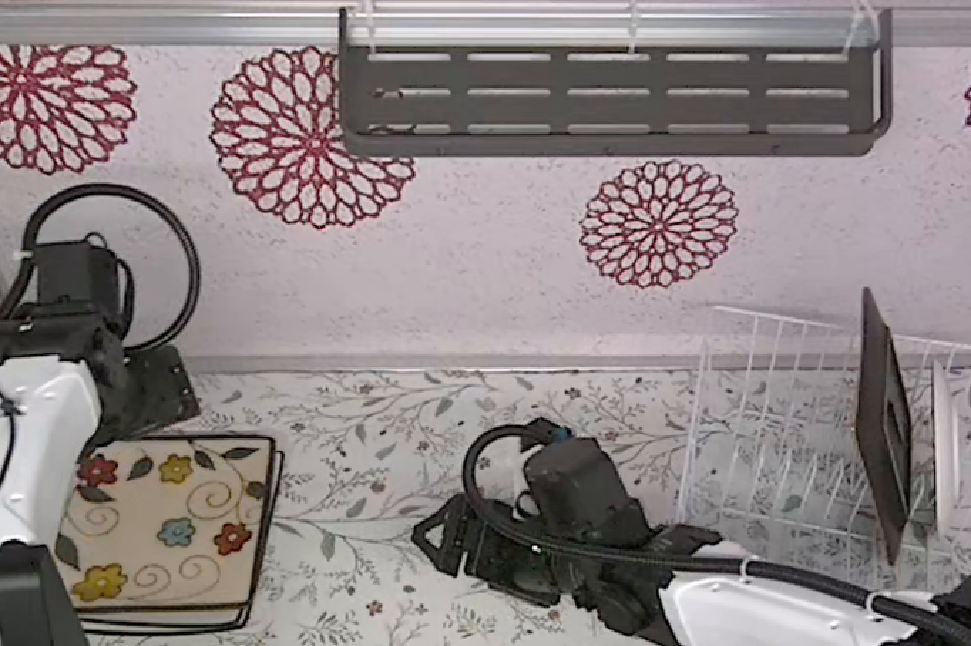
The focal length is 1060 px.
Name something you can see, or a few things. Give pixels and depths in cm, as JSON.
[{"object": "small white round plate", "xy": [947, 440], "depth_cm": 98.5}]
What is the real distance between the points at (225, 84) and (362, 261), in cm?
24.2
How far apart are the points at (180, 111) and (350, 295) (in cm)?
27.3
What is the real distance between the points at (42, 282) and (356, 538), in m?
0.419
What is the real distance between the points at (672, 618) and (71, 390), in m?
0.413
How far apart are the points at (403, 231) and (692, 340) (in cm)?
38.2
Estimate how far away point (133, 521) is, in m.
1.059
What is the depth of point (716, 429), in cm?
118.0
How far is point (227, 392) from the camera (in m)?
1.212
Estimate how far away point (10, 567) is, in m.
0.546
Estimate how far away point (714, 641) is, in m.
0.679
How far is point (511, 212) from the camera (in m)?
1.137
